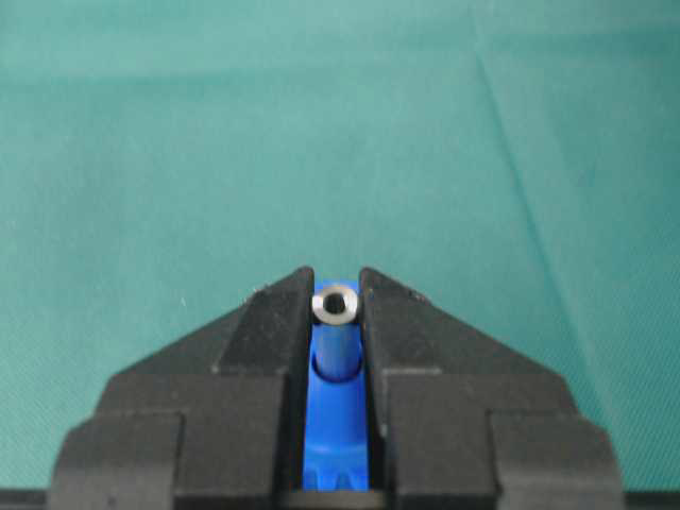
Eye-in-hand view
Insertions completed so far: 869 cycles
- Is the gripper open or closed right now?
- Closed on an object
- Is the surface at (153, 33) more than 15 cm from where the picture was taken? Return a boolean.
- True
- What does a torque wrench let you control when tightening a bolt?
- It lets you control how much torque is applied to the bolt.
- How far away from the viewer does the spot at (340, 426) sit?
- 17.1 cm
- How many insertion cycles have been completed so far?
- 869 cycles have been completed so far.
- Distance of the shaft at (337, 306) relative to the spot at (340, 426)?
- 4.0 cm
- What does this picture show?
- Two dark gripper fingers are around a small silver cylindrical piece with a dark hole in its end, above a blue object on a green cloth-like surface.
